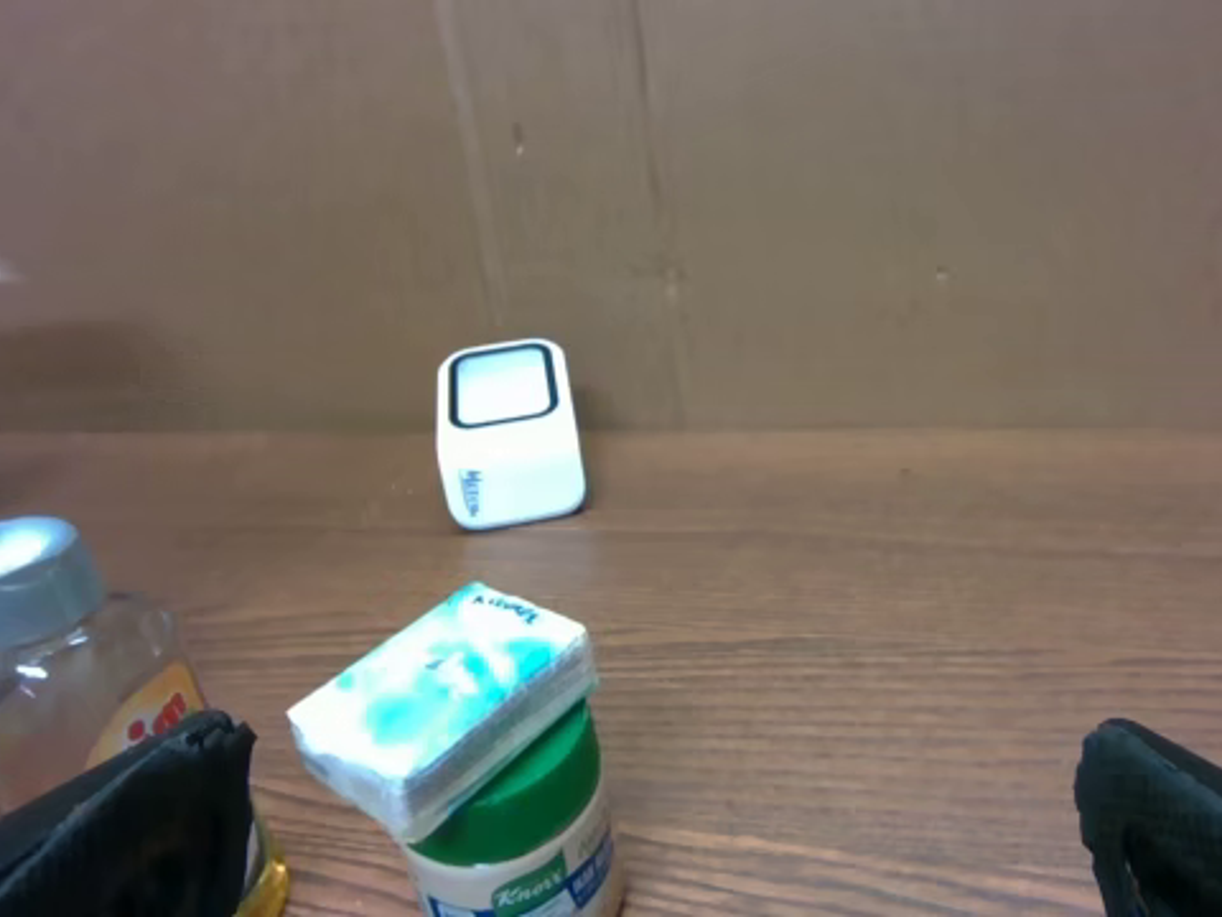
1. Is the teal packet @ (413, 727) closer to the right or left edge of the photo?
left
2. Would lifting the teal packet @ (413, 727) straight up in the picture leave it on the right side of the image?
no
